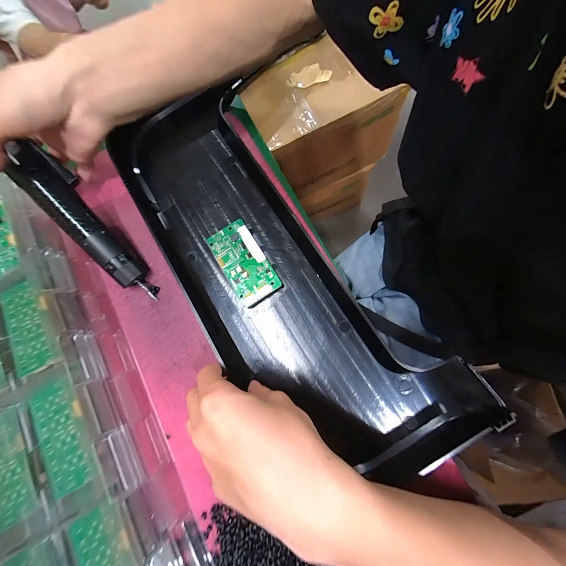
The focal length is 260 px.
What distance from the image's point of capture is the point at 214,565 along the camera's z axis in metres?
0.236

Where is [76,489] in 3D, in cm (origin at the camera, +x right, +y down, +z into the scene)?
(-18.2, 18.1, 22.4)

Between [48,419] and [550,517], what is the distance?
1.135 m

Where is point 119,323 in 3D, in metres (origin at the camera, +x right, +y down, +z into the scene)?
(-0.190, 0.047, 0.297)

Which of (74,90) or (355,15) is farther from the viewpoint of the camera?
(355,15)

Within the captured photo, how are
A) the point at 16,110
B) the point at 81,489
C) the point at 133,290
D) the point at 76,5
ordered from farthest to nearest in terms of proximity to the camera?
1. the point at 76,5
2. the point at 133,290
3. the point at 81,489
4. the point at 16,110

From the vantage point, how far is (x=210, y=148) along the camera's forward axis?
0.324m

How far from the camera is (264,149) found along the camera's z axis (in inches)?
13.04

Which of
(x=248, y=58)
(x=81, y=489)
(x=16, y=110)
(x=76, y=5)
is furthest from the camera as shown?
(x=76, y=5)

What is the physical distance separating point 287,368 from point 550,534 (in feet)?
0.749

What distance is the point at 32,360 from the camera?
0.826 feet

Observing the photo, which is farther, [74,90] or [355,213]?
[355,213]

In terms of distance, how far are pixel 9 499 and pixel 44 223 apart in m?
0.272

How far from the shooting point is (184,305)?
293 mm

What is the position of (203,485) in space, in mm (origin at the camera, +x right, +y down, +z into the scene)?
(-79, 201, 253)

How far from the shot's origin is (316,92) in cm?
64.3

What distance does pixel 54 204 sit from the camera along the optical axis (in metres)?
0.256

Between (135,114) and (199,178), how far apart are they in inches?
3.70

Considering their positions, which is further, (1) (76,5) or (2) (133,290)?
(1) (76,5)

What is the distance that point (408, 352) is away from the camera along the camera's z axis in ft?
1.322

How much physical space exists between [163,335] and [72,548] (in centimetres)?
18.5

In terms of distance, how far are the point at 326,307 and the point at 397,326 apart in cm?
20.3

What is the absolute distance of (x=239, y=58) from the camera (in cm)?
24.9
